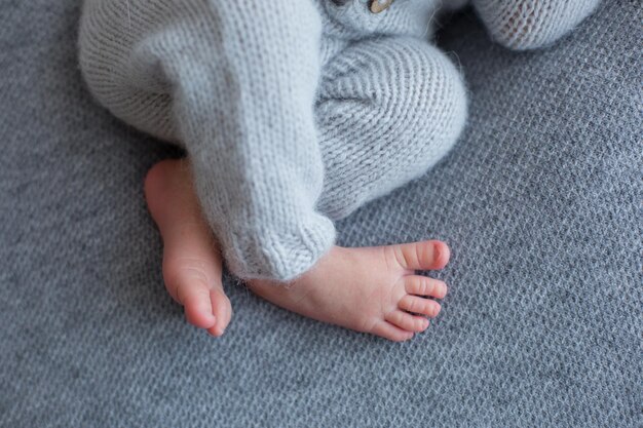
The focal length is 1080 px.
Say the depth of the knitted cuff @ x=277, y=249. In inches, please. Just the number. 15.0
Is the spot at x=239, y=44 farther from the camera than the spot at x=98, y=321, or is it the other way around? spot at x=98, y=321
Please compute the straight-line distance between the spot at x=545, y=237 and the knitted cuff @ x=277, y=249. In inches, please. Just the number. 4.6
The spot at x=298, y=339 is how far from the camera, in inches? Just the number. 17.2
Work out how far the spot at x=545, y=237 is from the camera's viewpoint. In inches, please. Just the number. 17.0
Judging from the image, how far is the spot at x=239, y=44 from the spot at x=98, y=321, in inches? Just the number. 5.5
